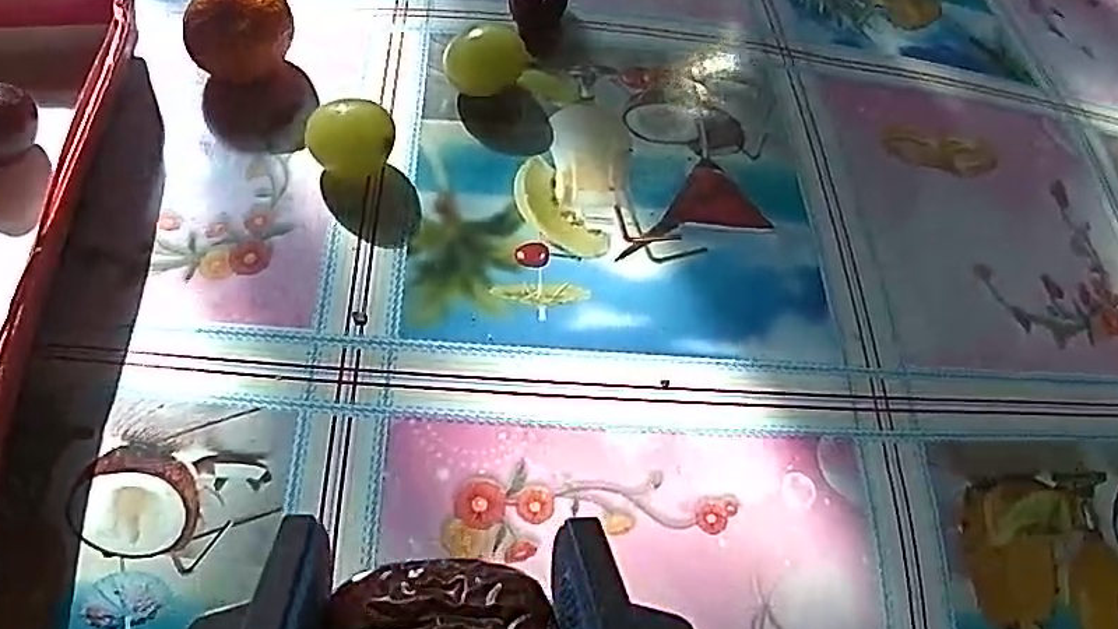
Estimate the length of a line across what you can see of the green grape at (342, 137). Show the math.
Real size ≈ 2.6 cm
Edge pixels: (305, 134), (392, 142)
Size in pixels = √((392 - 305)² + (142 - 134)²) = 87 px
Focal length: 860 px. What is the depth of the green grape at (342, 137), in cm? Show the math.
Depth = focal length · real size / size in pixels = 860 · 2.6 / 87 = 25.7 cm
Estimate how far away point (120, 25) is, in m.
0.250
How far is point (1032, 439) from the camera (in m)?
0.211
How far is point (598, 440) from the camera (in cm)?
21.0
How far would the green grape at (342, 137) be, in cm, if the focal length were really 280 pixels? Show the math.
Depth = focal length · real size / size in pixels = 280 · 2.6 / 87 = 8.4 cm
